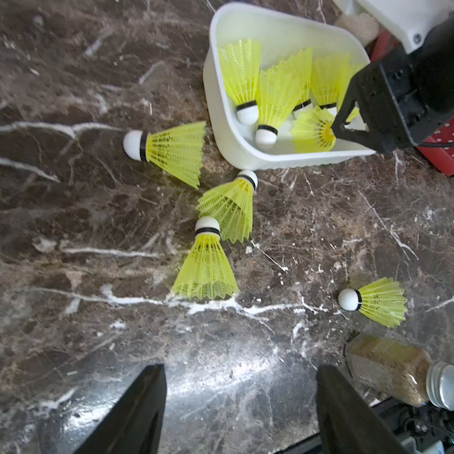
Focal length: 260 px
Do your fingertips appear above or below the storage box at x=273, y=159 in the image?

Below.

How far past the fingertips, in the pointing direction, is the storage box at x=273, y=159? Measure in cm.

20.6 centimetres.

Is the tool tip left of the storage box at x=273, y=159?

Yes.

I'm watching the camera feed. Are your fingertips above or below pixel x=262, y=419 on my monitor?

Above.

